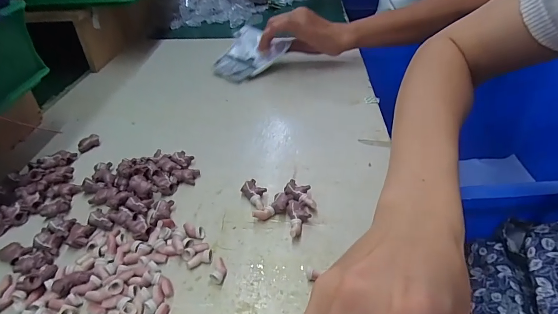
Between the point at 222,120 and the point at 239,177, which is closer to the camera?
the point at 239,177

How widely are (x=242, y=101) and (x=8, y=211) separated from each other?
0.907 feet

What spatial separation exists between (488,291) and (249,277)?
284 mm

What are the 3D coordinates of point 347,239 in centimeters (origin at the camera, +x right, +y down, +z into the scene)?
(5.5, 6.6, 28.8)

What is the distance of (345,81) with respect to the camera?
51.9cm

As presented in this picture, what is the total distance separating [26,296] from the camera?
0.816ft

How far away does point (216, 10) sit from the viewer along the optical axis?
76.3 cm

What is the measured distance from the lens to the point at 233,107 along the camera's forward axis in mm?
463

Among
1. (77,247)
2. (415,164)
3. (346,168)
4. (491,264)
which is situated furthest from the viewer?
(491,264)

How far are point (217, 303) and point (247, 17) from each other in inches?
25.49

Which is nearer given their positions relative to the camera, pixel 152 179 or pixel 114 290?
pixel 114 290

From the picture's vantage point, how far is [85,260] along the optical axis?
0.27 metres

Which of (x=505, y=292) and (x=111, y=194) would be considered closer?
(x=111, y=194)

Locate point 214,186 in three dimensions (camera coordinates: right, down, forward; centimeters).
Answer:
(-6.2, 2.9, 34.6)

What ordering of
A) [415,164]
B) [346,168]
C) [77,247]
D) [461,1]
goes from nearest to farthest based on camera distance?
[415,164] → [77,247] → [346,168] → [461,1]

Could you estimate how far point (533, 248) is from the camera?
0.36 m

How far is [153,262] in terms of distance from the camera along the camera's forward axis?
0.27m

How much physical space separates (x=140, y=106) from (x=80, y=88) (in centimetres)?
11.2

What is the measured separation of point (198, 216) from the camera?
0.32 metres

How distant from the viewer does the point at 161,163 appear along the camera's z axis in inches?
14.25

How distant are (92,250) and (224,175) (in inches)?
5.21

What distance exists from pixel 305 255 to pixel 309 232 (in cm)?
2.3

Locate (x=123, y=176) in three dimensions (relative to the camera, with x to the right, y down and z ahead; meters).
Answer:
(-0.144, 0.018, 0.333)
